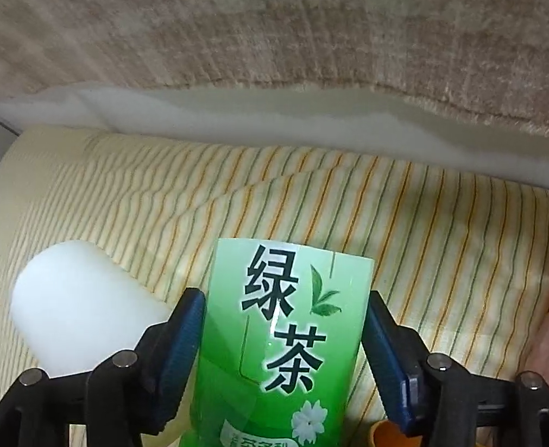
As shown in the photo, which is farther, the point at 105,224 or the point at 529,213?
the point at 105,224

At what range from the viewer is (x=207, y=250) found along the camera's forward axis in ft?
0.617

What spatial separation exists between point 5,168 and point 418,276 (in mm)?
422

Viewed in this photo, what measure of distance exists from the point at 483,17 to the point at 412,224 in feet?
0.364

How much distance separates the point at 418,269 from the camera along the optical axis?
0.154 metres

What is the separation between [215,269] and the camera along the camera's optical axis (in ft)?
0.358

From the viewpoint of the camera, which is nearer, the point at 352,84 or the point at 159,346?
the point at 159,346

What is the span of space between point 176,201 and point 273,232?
6.8cm

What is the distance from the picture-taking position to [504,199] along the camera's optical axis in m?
0.149

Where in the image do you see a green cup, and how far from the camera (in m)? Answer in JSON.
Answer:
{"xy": [281, 378], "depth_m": 0.095}

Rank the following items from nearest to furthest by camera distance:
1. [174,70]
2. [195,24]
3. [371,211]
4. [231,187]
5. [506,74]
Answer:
[506,74]
[195,24]
[174,70]
[371,211]
[231,187]

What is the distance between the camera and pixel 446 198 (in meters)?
0.159

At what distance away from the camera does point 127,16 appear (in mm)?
105

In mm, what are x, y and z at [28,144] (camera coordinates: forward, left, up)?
(289, 272, 83)

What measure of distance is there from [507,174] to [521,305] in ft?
0.231

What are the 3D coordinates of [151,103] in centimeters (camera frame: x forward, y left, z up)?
(19.2, 7.8, 7.5)

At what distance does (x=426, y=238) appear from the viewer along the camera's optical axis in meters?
0.157

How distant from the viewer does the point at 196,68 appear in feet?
0.431
